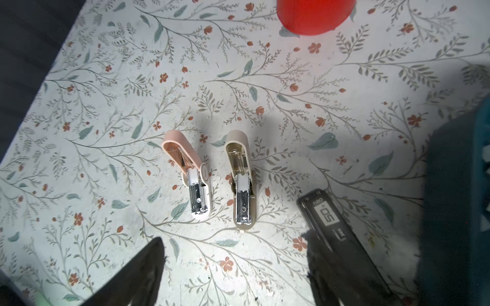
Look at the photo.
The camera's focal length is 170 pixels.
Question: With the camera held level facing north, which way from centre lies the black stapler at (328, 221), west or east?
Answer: east

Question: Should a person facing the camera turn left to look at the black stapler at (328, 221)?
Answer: yes

